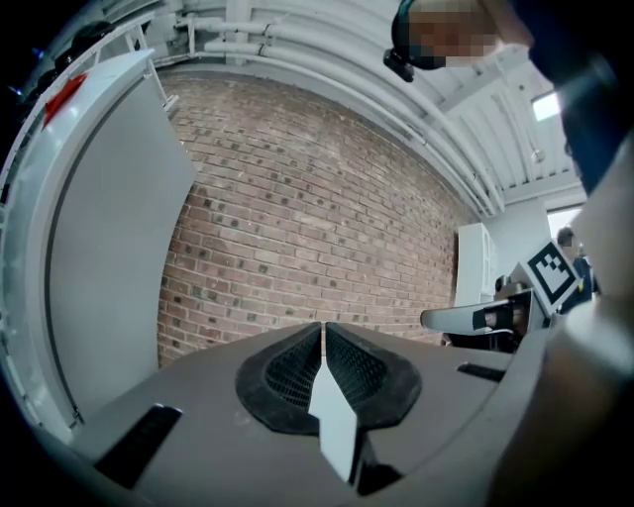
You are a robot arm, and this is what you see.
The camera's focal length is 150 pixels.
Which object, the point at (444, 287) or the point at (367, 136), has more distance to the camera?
The point at (444, 287)
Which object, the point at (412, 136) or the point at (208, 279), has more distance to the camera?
The point at (412, 136)
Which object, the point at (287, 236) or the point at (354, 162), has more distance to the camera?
The point at (354, 162)
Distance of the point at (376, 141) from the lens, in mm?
About 988 mm
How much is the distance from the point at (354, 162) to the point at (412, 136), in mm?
About 863 mm
